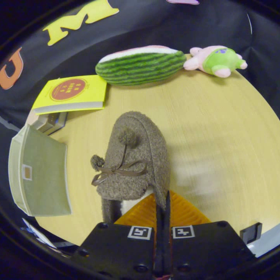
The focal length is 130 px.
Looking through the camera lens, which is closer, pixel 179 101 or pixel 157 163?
pixel 157 163

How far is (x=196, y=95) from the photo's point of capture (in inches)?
12.30

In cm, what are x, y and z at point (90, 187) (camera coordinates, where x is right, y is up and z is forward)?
(-13.4, -13.8, 28.7)

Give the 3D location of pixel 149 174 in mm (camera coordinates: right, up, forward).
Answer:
(9, -41, 124)

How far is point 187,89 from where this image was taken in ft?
1.094

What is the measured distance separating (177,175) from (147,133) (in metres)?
0.140

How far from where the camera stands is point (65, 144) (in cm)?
38.5

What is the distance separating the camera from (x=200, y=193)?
8.01 inches

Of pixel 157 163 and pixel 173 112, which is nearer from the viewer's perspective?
pixel 157 163

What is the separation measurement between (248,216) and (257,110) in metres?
0.338

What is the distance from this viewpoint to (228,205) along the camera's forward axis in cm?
17.0

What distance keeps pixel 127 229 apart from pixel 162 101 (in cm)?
34.2

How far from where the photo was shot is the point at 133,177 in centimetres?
12.2

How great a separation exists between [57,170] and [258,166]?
540mm

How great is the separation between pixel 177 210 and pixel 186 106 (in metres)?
0.289

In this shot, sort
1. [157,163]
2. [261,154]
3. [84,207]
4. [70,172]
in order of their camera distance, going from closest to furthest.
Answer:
[157,163], [261,154], [84,207], [70,172]

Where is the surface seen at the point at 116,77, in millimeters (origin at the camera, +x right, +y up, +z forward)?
(-81, 220, 336)

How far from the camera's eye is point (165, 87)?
14.17 inches

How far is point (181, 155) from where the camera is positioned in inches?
9.90

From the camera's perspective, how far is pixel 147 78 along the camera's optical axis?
0.327 metres

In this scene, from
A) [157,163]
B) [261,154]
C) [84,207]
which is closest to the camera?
[157,163]
